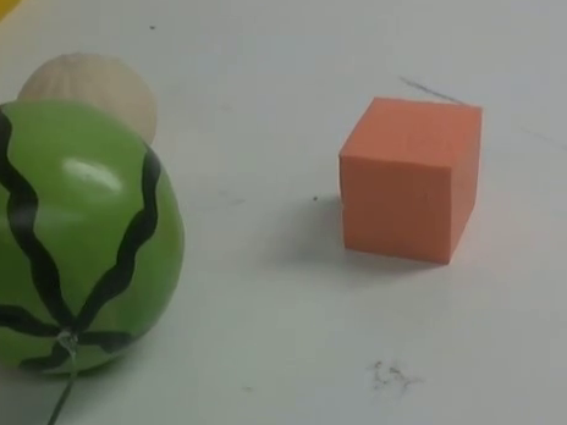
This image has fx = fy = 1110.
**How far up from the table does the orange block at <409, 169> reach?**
I'd say 36 mm.

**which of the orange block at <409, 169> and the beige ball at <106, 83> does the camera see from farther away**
The more distant is the beige ball.

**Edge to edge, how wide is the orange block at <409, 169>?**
roughly 40 mm

